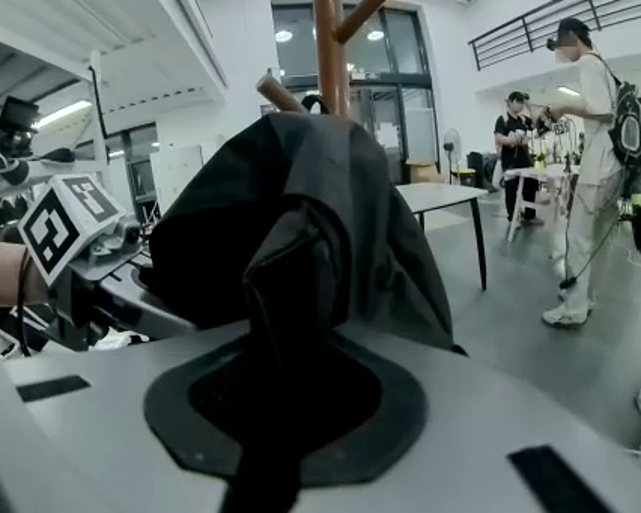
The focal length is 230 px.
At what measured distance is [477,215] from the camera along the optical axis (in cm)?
130.5

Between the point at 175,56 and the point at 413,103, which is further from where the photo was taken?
the point at 413,103

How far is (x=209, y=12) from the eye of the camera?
2360mm

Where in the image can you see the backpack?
(285, 217)

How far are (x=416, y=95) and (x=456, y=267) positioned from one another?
431.9 cm

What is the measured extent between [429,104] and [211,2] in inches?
202.44

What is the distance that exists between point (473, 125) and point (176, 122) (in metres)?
6.256

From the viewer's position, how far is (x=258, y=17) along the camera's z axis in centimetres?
260.6

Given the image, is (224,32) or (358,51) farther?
(358,51)

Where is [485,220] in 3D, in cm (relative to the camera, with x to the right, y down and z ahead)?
(230.7, -40.3, 281.4)

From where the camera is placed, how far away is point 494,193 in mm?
3991

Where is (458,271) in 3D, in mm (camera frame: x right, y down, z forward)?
(1159, 164, 1818)

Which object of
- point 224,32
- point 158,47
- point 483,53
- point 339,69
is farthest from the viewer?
point 483,53

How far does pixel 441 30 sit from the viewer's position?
3.183 meters

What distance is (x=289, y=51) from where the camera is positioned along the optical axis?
3297 mm

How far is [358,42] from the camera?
11.328 ft

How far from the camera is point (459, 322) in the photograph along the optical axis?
4.307 ft

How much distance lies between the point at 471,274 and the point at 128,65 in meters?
4.301
